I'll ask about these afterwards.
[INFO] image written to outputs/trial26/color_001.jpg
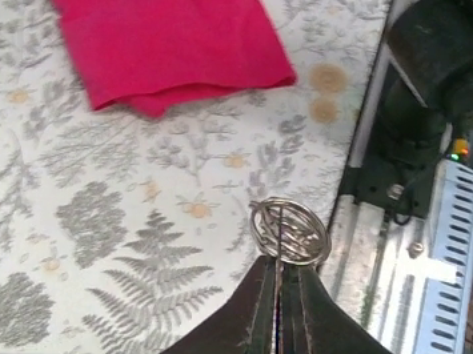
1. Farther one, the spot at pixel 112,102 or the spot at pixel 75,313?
Between the spot at pixel 112,102 and the spot at pixel 75,313, the object deeper in the scene is the spot at pixel 112,102.
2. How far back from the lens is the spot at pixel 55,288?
Seen from the camera, the spot at pixel 55,288 lies at a depth of 41 centimeters.
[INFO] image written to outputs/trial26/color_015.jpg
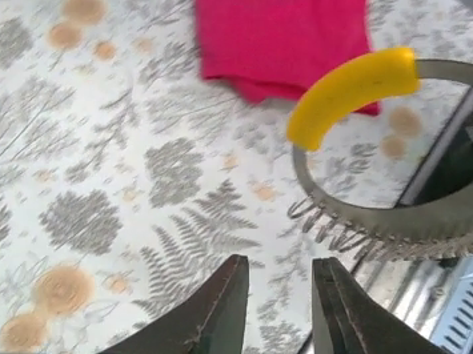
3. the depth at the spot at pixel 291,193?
From the lens, the spot at pixel 291,193 is about 49 centimeters away.
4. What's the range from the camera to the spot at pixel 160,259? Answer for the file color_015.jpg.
Seen from the camera, the spot at pixel 160,259 lies at a depth of 44 centimeters.
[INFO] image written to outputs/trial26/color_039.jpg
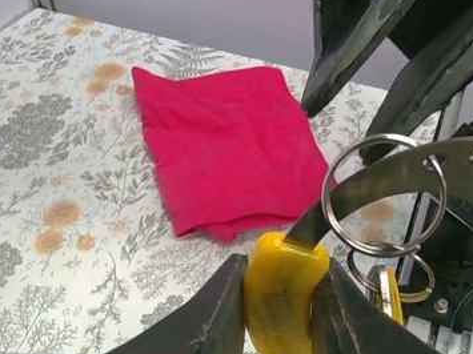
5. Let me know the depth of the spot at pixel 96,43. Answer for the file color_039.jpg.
The range from the camera to the spot at pixel 96,43 is 86 centimeters.
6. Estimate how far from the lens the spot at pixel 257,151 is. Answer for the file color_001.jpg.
The estimated depth of the spot at pixel 257,151 from the camera is 48 centimeters.
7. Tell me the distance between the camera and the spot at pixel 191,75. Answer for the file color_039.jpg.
The spot at pixel 191,75 sits 79 centimeters from the camera.
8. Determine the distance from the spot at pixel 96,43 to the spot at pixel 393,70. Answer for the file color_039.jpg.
From the spot at pixel 96,43 to the spot at pixel 393,70 it is 47 centimeters.
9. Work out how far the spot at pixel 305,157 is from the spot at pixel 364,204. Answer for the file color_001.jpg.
The real-world distance between the spot at pixel 305,157 and the spot at pixel 364,204 is approximately 7 centimeters.
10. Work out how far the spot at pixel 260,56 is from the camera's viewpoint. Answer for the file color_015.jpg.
Seen from the camera, the spot at pixel 260,56 lies at a depth of 53 centimeters.
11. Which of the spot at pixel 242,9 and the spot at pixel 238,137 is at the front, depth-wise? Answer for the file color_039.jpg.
In the depth comparison of the spot at pixel 242,9 and the spot at pixel 238,137, the closer one is the spot at pixel 238,137.
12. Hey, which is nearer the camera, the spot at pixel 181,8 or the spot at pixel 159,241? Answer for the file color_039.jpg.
Between the spot at pixel 181,8 and the spot at pixel 159,241, the lens is nearest to the spot at pixel 159,241.
